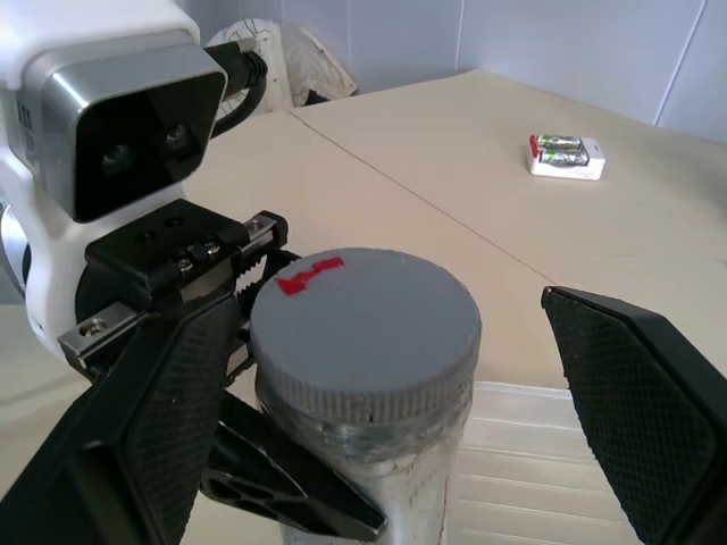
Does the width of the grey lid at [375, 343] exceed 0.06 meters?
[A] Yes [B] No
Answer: B
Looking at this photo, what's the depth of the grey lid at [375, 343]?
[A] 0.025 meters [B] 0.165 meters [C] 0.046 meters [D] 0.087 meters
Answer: D
